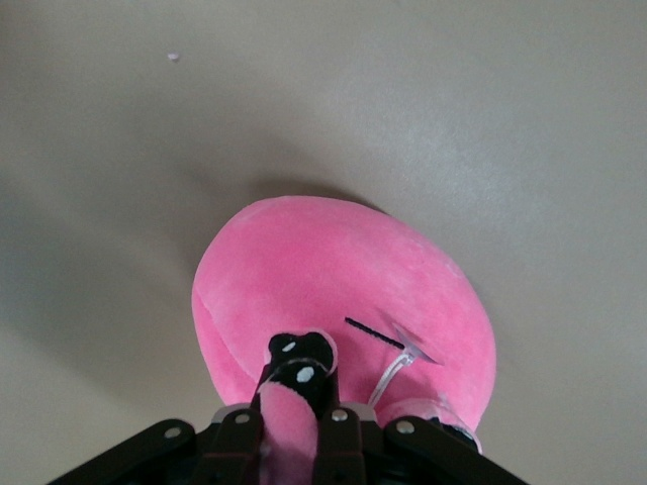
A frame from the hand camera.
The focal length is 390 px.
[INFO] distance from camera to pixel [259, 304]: 18.1 centimetres.
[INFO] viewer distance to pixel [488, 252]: 28.0 centimetres.
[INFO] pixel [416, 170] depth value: 26.9 centimetres.
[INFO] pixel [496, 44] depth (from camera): 24.6 centimetres.
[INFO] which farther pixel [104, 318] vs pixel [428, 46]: Pixel [104, 318].
